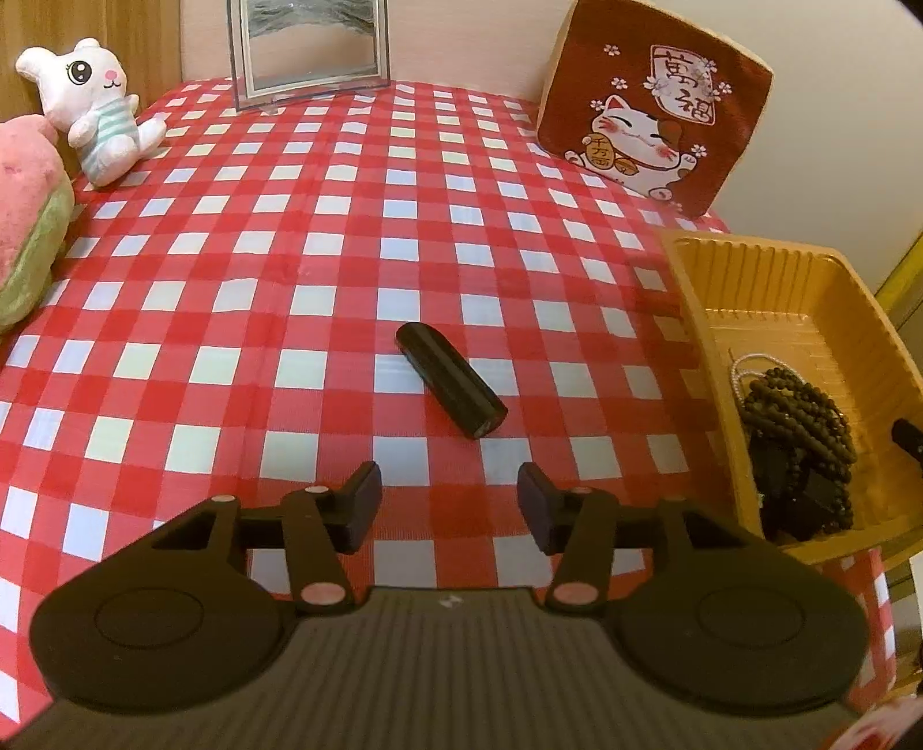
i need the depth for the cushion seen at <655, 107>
36.1 centimetres.
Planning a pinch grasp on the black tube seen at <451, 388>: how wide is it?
2.6 centimetres.
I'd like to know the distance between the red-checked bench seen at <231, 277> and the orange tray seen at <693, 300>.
30.4 centimetres.
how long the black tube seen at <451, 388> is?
7.8 centimetres.
